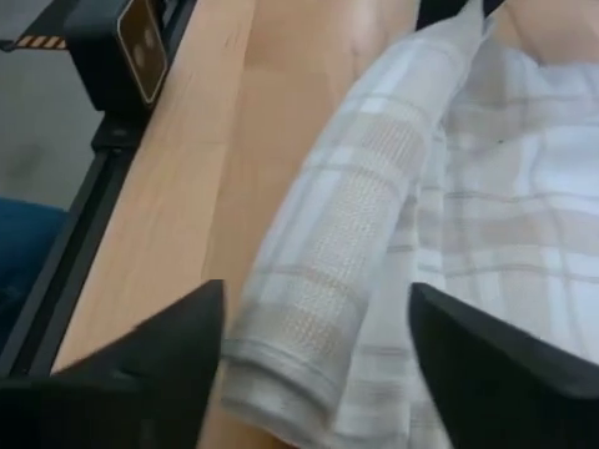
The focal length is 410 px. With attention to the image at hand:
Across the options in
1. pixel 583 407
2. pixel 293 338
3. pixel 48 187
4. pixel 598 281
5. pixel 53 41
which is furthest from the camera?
pixel 53 41

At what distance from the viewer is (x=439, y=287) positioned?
5.89 inches

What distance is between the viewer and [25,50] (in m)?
1.620

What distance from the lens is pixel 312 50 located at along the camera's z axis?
0.260 m

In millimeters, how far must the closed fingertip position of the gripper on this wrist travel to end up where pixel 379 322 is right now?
37

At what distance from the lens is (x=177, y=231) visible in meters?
0.171

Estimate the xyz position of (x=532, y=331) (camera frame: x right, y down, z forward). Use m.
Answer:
(0.081, 0.037, 0.144)

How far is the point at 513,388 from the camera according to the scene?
2.66 inches

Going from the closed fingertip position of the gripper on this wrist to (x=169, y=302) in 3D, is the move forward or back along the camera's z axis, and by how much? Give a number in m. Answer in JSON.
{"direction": "forward", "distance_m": 0.042}

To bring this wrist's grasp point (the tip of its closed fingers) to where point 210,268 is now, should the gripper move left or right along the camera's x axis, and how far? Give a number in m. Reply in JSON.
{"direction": "left", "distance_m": 0.042}

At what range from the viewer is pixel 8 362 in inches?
5.35

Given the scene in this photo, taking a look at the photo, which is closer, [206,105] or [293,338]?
[293,338]

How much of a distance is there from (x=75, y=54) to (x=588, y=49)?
0.307m

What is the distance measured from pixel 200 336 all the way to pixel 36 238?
48.1 cm

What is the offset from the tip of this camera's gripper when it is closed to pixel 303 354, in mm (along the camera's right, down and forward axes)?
(-5, 13, -11)

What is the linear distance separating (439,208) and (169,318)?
0.425ft

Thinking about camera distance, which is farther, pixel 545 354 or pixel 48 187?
pixel 48 187

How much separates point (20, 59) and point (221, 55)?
179.9cm

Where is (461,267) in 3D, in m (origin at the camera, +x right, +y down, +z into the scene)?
(0.062, 0.017, 0.157)

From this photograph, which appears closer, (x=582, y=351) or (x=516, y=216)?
(x=582, y=351)

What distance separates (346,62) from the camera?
253 millimetres

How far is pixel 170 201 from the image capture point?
0.594 ft

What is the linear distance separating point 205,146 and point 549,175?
0.545 feet

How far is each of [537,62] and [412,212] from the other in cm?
16.9

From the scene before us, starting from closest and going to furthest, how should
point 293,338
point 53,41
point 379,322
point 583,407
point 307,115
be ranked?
point 583,407, point 293,338, point 379,322, point 307,115, point 53,41

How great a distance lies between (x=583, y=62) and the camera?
25.9cm

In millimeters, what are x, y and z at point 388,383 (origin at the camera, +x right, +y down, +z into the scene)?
(27, 49, 126)
